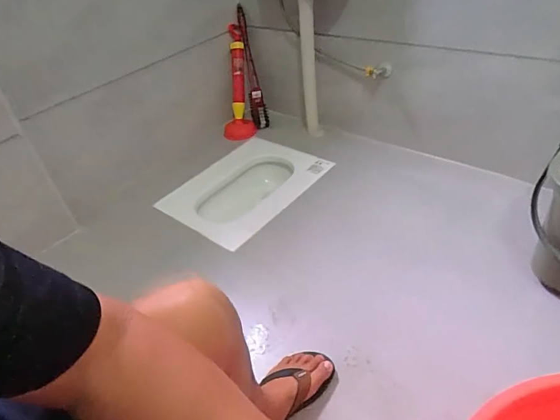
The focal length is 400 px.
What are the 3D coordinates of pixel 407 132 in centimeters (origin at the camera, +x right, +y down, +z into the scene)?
(51.2, -31.3, 162.6)

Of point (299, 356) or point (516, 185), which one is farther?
point (516, 185)

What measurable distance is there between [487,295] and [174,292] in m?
0.927

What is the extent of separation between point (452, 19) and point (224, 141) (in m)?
0.914

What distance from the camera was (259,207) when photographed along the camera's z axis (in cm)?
130.0

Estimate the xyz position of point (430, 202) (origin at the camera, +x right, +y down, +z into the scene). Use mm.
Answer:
(500, -26, 1346)

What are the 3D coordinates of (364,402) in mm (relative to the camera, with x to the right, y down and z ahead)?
(173, 398, 833)

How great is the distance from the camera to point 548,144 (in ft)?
4.466

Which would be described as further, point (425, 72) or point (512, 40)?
point (425, 72)

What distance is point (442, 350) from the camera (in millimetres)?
943

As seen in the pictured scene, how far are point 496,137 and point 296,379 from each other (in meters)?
1.139

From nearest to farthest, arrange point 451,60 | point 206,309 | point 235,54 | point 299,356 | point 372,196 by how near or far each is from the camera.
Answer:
point 206,309 < point 299,356 < point 451,60 < point 372,196 < point 235,54

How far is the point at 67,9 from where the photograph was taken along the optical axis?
1142 millimetres

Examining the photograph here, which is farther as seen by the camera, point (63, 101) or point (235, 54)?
point (235, 54)

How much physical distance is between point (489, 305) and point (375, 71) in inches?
30.93

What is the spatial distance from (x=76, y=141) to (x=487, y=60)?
1.350 meters

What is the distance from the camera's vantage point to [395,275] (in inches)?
43.39

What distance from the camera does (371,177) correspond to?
4.732 feet

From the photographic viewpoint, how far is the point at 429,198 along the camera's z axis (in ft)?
4.448

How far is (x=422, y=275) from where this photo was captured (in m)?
1.110

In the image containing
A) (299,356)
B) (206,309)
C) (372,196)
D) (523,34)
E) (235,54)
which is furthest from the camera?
(235,54)

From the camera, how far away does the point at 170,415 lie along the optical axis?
1.045 ft

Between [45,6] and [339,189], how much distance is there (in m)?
1.059
